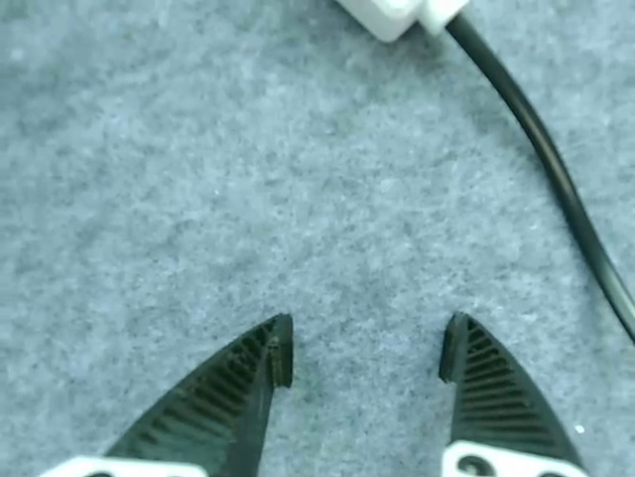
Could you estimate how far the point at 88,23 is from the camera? 0.132 m
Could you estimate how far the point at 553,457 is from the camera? 0.077 m
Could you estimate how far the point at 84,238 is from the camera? 0.131 m
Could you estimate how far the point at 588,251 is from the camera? 0.123 m
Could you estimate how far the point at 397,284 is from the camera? 0.129 m
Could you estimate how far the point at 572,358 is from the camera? 0.127 m
